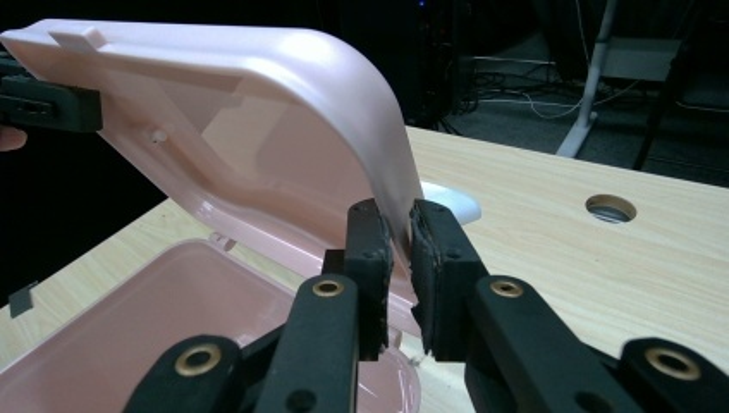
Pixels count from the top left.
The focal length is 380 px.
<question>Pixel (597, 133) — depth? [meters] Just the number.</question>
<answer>1.622</answer>
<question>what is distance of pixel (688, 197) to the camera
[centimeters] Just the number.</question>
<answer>41.3</answer>
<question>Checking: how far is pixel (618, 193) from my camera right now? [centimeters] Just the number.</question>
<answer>43.5</answer>
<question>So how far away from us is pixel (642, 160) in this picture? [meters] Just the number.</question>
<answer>1.156</answer>
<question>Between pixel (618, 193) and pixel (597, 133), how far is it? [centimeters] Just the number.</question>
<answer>142.2</answer>
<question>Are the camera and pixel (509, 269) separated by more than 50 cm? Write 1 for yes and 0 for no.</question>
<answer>0</answer>
